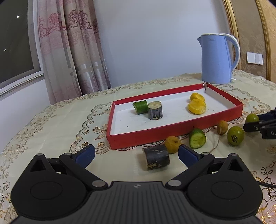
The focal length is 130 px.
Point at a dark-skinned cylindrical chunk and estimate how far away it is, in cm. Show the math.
Pixel: (156, 159)
Edges: (145, 159), (168, 154)
Size in pixels = √((168 − 145)² + (159 − 154)²) = 24 px
Physical size ≈ 3.3 cm
Depth = focal length × physical size ÷ size in pixels = 130 × 3.3 ÷ 24 = 17.9 cm
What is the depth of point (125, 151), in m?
0.23
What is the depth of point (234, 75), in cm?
56.4
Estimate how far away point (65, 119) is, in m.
0.43
